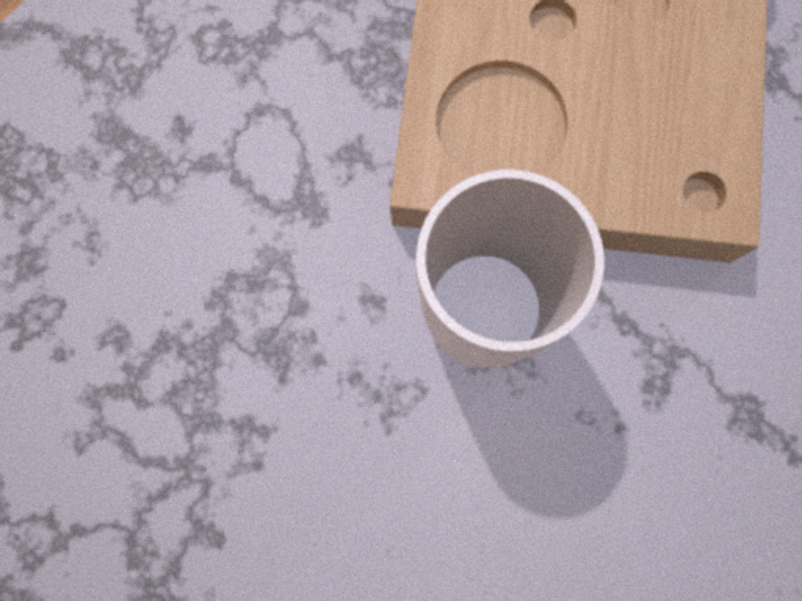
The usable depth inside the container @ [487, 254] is 8.2 centimetres.
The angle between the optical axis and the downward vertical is 11°.
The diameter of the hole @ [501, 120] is 5.2 centimetres.
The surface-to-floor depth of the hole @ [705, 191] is 0.9 centimetres.
